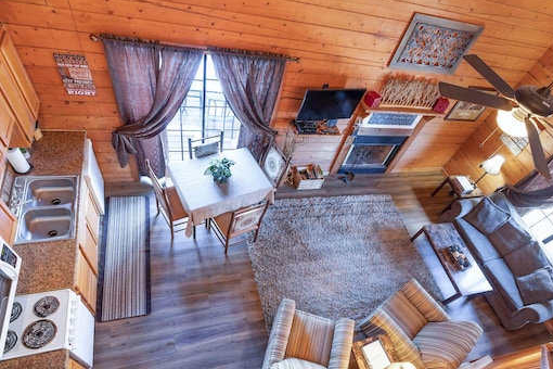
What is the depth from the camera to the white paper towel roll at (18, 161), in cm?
288.5
